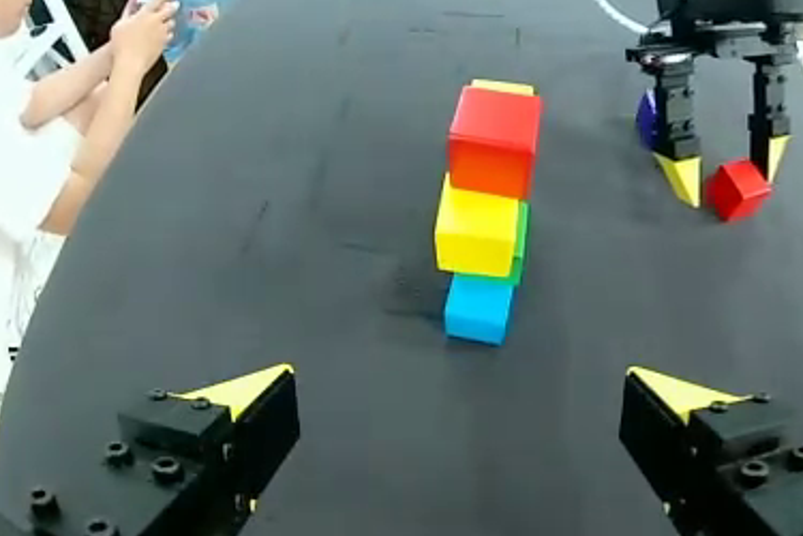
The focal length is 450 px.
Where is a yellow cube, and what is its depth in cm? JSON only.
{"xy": [476, 221], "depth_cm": 17.1}
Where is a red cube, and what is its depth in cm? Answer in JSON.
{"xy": [491, 144], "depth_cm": 15.6}
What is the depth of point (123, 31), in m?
0.574
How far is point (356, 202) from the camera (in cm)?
28.6
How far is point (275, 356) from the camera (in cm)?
22.6
